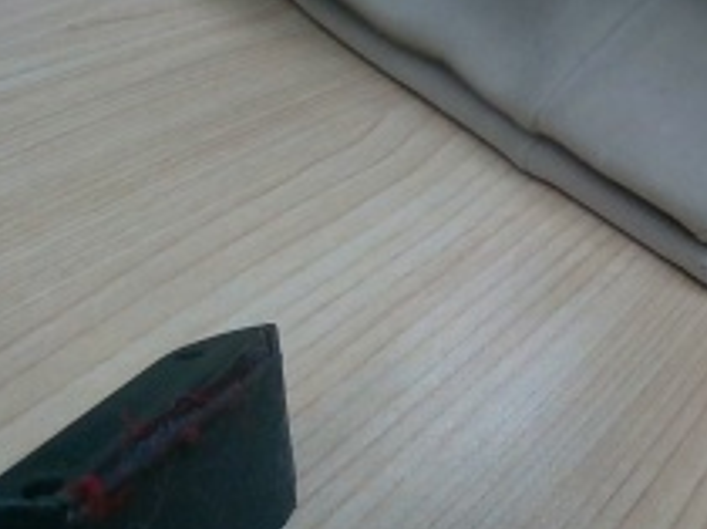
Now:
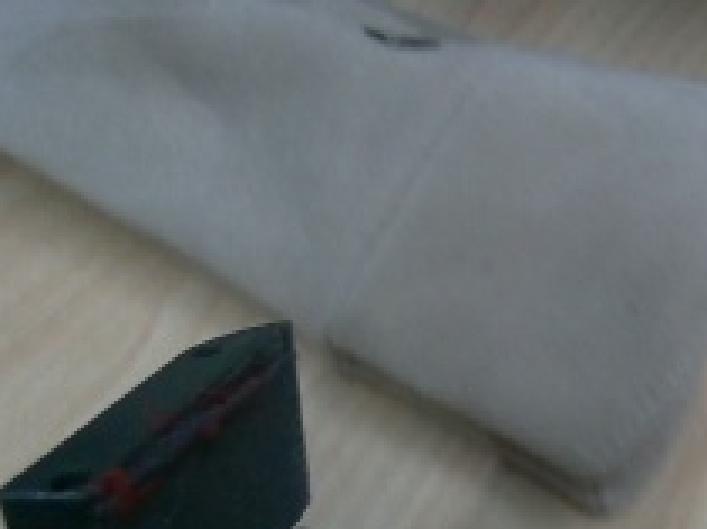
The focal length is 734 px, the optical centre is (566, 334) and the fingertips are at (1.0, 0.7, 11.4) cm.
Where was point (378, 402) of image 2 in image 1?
[548, 195]
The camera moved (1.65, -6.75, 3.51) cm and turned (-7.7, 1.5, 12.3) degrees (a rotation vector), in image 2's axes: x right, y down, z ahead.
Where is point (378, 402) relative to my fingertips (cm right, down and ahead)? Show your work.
Match in image 1: (548, 195)
Lens distortion: small
Without the rotation = (548, 195) rotated by (7.7, -1.5, -12.3) degrees = (487, 99)
Shift in y = 99 − 402 = -303 px
Pixels from centre = 99 − 334 = -235 px
Depth = (focal length × move down − pixels from centre × move ahead) / shift = (734 × (-6.75) − (-235) × 3.51) / (-303) = (-4954.5 − (-824.85)) / (-303) = -4129.65 / (-303) = 13.6 cm
Right of the camera = (x − centre x) × depth / focal length = (378 − 566) × 13.6 / 734 = -3.5 cm
Down from the camera = (y − centre y) × depth / focal length = (402 − 334) × 13.6 / 734 = 1.3 cm
Offset = (right, down, depth) − fingertips = (-3.5, 1.3, 13.6) − (1.0, 0.7, 11.4) = (-4.5, 0.6, 2.2) cm
Would closing now pinch that exact spot? no
